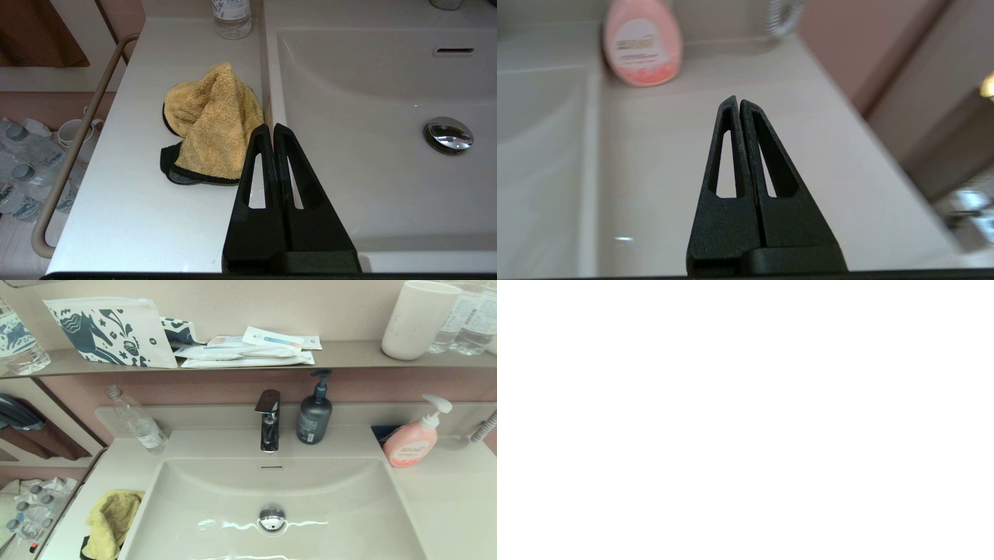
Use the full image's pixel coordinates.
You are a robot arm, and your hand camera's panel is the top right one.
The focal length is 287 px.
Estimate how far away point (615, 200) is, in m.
0.339
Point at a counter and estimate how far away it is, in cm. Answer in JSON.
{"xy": [709, 92], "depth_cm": 46.2}
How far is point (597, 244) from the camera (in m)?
0.256
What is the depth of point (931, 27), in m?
0.659
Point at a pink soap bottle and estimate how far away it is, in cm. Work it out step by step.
Position in the image: (643, 37)
Edge pixels: (604, 24), (677, 21)
Size in the image = sqrt((677 - 604)**2 + (24 - 21)**2) = 73 px
Physical size ~ 9.8 cm
Distance = focal length * physical size / size in the image = 287 * 9.8 / 73 = 38.5 cm
